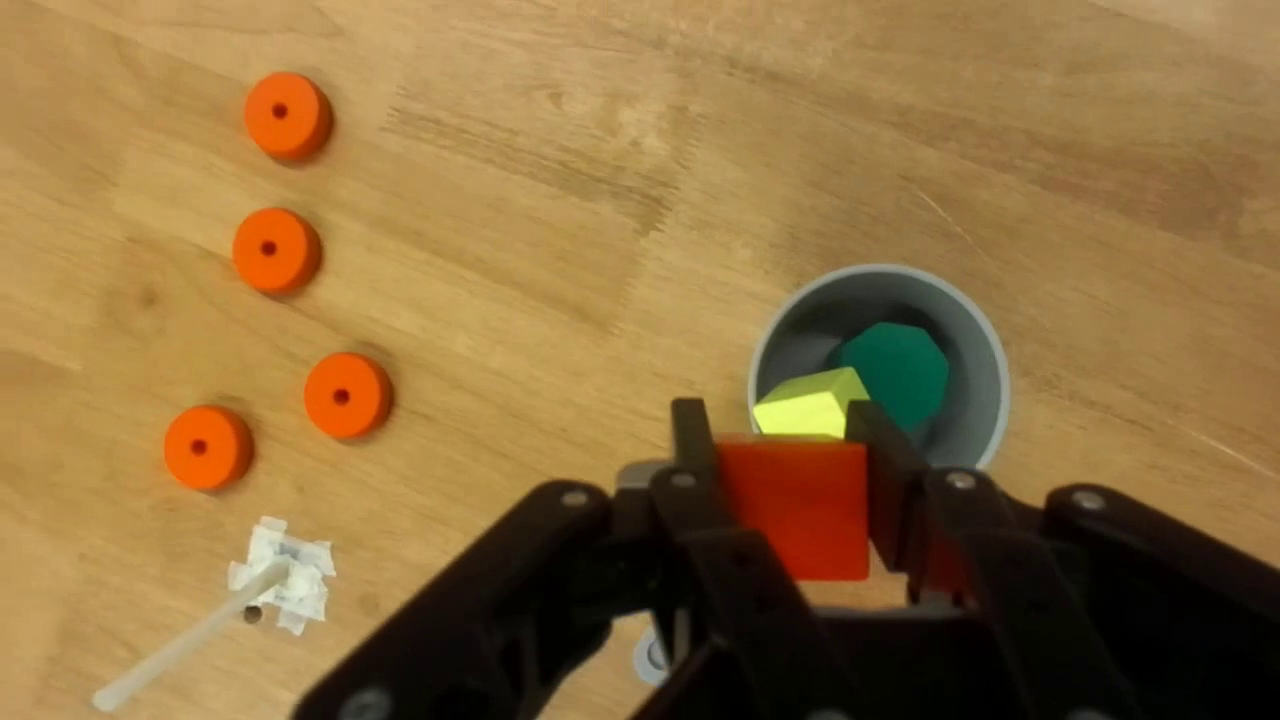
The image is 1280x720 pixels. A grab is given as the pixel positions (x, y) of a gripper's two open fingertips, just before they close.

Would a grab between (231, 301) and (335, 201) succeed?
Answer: Yes

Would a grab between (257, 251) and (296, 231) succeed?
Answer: No

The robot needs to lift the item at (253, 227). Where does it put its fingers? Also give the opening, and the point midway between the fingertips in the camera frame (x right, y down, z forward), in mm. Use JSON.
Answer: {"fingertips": [[265, 313], [299, 188]], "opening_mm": 58, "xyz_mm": [-163, -51, 331]}

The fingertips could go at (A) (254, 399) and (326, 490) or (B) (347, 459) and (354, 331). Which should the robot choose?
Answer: B

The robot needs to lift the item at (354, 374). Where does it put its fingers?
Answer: [[349, 331], [354, 460]]

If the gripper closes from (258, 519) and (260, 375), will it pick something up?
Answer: No

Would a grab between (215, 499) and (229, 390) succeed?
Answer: Yes

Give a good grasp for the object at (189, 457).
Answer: [[206, 381], [220, 508]]

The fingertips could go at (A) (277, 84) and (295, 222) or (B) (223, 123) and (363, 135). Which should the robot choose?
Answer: B

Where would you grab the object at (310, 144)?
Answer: [[261, 178], [326, 62]]

